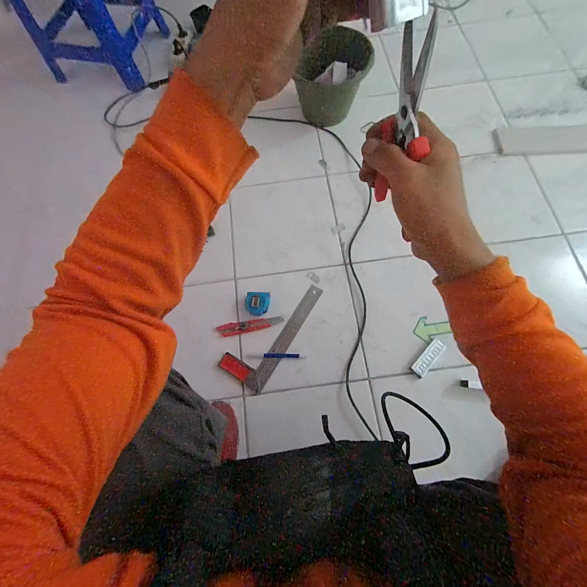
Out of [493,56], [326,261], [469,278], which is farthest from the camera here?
[493,56]

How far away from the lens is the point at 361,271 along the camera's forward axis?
2.484ft

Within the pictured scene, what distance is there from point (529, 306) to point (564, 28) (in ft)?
4.657

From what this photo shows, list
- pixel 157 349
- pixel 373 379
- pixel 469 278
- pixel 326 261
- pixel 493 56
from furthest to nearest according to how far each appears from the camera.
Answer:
pixel 493 56, pixel 326 261, pixel 373 379, pixel 157 349, pixel 469 278

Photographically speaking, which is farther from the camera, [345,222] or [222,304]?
[345,222]

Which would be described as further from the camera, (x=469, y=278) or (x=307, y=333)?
(x=307, y=333)

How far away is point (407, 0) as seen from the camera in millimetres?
186

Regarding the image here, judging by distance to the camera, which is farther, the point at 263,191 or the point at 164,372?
the point at 263,191

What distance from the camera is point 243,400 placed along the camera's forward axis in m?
0.667

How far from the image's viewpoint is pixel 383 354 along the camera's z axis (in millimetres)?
697

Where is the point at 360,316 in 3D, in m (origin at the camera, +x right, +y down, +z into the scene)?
(0.168, 0.059, 0.723)

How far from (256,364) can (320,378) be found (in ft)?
0.518

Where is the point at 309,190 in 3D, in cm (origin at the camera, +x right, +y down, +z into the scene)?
(4.8, -30.9, 86.1)

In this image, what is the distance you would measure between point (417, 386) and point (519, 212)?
0.630 meters

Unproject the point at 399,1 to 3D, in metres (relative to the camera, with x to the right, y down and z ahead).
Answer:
(0.069, -0.188, 0.185)

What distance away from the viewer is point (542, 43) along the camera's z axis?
1009 millimetres

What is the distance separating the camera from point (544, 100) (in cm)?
94.3

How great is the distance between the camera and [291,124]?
2.812 feet

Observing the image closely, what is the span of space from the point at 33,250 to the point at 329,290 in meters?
0.579

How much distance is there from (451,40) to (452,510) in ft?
4.694

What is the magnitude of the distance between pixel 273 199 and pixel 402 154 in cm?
65.1

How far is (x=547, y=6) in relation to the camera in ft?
3.357

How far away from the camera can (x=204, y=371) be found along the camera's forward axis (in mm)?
678
